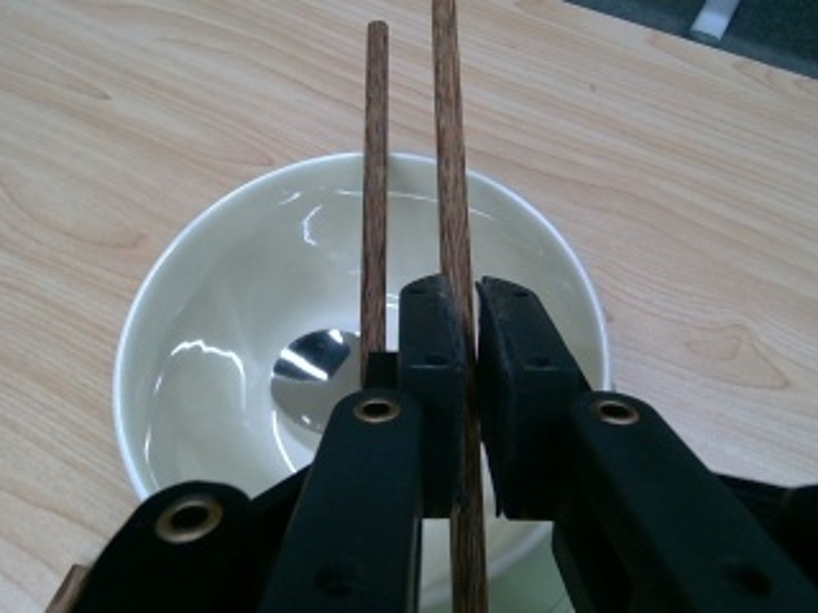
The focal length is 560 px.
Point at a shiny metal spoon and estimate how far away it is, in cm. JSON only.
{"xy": [315, 369], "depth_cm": 18.2}
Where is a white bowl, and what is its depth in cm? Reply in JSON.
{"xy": [251, 284], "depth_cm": 17.5}
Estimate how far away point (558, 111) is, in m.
0.271
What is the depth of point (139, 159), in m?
0.257
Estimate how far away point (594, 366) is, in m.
0.136
